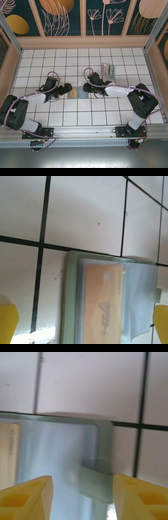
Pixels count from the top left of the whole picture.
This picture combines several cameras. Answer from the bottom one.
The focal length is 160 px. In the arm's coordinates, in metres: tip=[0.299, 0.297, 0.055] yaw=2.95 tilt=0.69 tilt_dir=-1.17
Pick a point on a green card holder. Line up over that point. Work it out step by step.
Green card holder: pixel (104, 446)
Going straight down, the gripper lands at: (104, 469)
Offset right in the image ≈ 0.000 m
Offset up in the image ≈ 0.018 m
Image right, in the arm's axes = (cos(yaw), sin(yaw)) = (cos(2.95), sin(2.95)) = (-0.982, 0.190)
Image up, in the arm's axes = (-sin(yaw), cos(yaw)) = (-0.190, -0.982)
Move = offset right × image right + offset up × image up = 0.000 × (-0.982, 0.190) + 0.018 × (-0.190, -0.982) = (-0.003, -0.018) m
Target = tip + move = (0.299, 0.297) + (-0.003, -0.018) = (0.296, 0.279) m
Distance to move = √((-0.003)² + (-0.018)²) = 0.018 m
Lined up already (within 0.02 m)? 0.018 < 0.02, so yes
